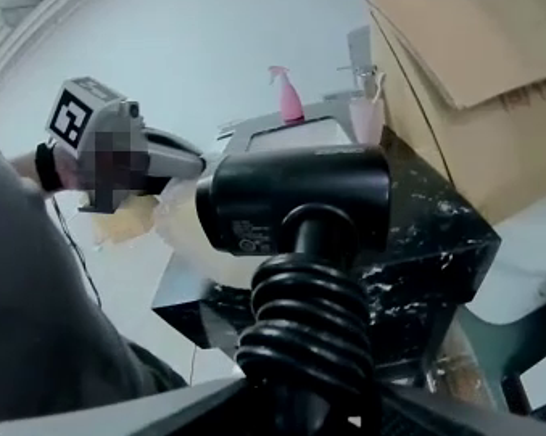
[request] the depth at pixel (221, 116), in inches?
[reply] 104.1 inches
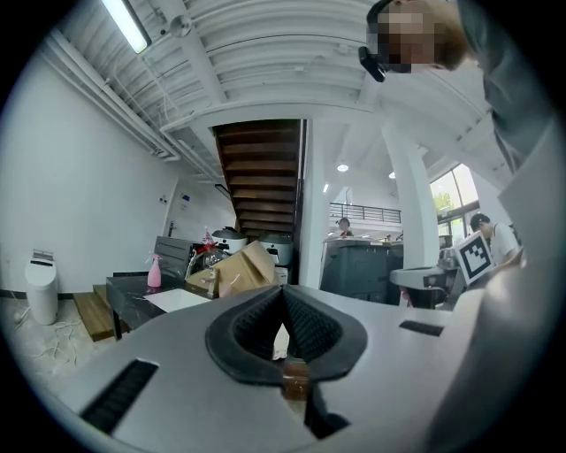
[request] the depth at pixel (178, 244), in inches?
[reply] 40.4 inches
